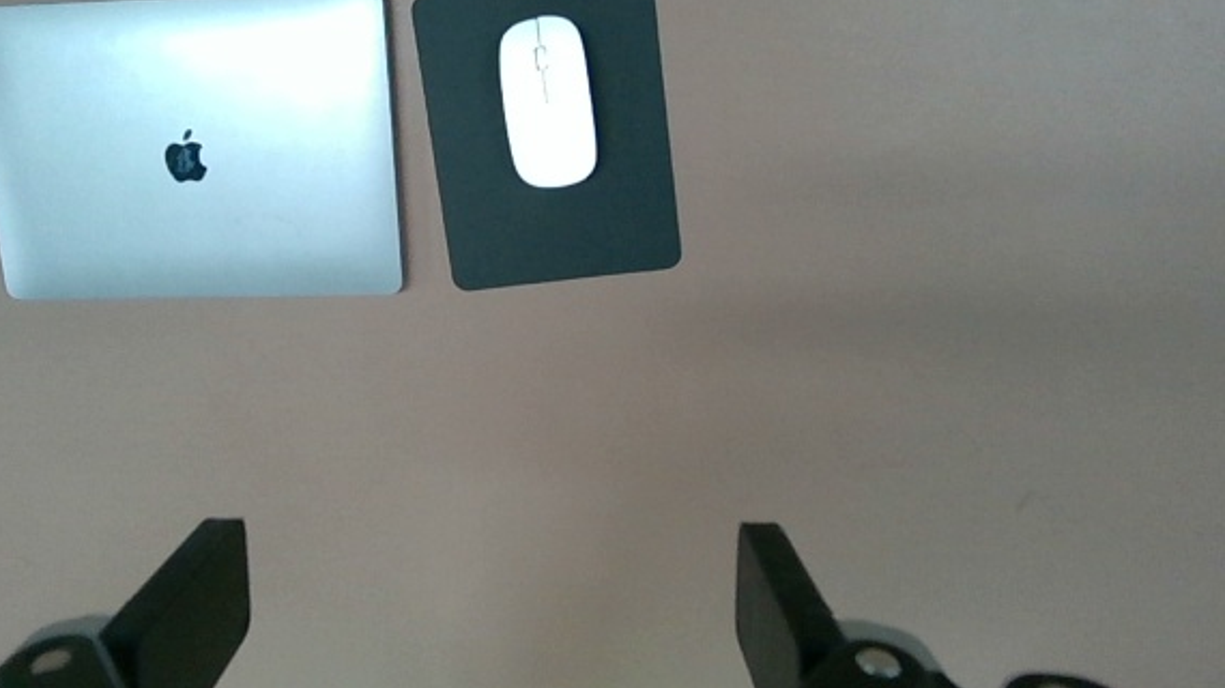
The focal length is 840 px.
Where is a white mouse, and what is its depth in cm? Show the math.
Pixel: (544, 74)
Edge pixels: (537, 18), (557, 185)
Apparent size = sqrt((557 - 537)^2 + (185 - 18)^2) = 168 px
Actual size ≈ 11.1 cm
Depth = focal length * actual size / apparent size = 840 * 11.1 / 168 = 55.5 cm
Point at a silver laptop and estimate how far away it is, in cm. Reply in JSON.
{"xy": [185, 145], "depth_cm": 58.8}
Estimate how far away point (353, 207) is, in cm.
58.9
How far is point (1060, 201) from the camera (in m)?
0.563
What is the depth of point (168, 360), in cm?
62.7
